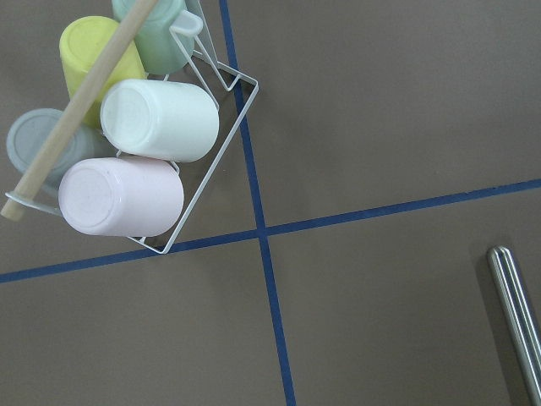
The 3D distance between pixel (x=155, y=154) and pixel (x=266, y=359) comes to 0.25 m.
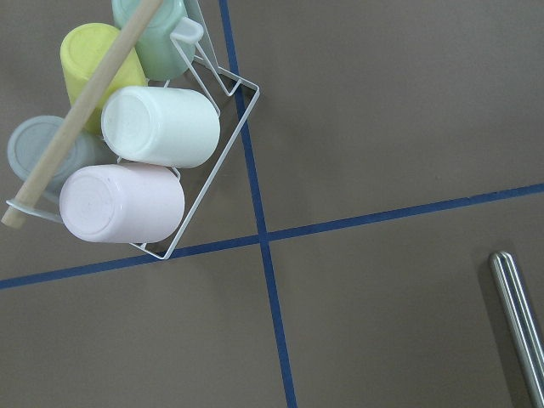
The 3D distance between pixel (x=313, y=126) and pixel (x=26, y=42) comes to 0.38 m.
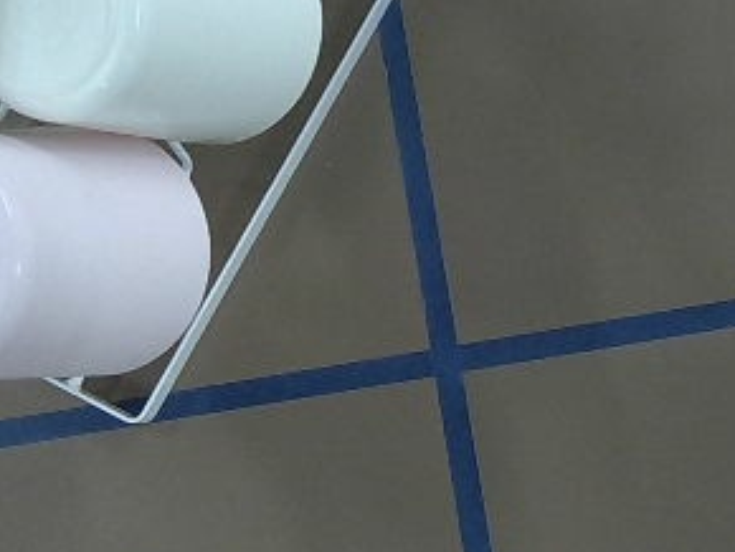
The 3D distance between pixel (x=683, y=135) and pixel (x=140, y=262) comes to 0.22 m.
